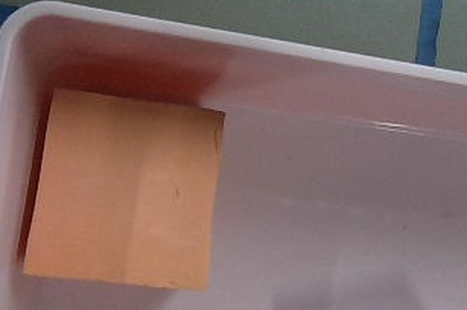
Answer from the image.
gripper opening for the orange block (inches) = 2.3
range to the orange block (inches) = 9.5
